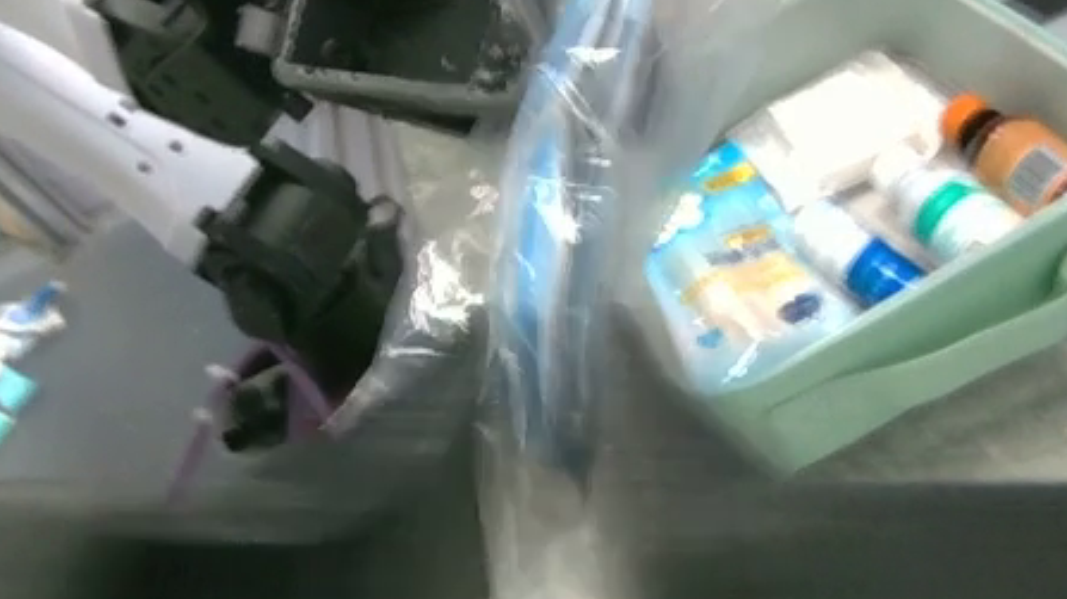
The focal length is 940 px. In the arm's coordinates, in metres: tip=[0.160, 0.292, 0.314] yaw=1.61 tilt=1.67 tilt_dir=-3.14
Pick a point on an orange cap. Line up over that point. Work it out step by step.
Orange cap: at (965, 106)
Going straight down, the gripper lands at: (550, 325)
Error right in the image ≈ 0.129 m
Error up in the image ≈ 0.304 m
Image right, in the arm's axes = (cos(yaw), sin(yaw)) = (cos(1.61), sin(1.61)) = (-0.039, 0.999)
Image up, in the arm's axes = (-sin(yaw), cos(yaw)) = (-0.999, -0.039)
Move = error right * image right + error up * image up = 0.129 * (-0.039, 0.999) + 0.304 * (-0.999, -0.039) = (-0.309, 0.117) m
Goal = tip + move = (0.160, 0.292) + (-0.309, 0.117) = (-0.149, 0.409) m
Length of the move = sqrt((-0.309)^2 + 0.117^2) = 0.330 m
Lined up before moving (within 0.02 m)? 0.330 >= 0.02, so no
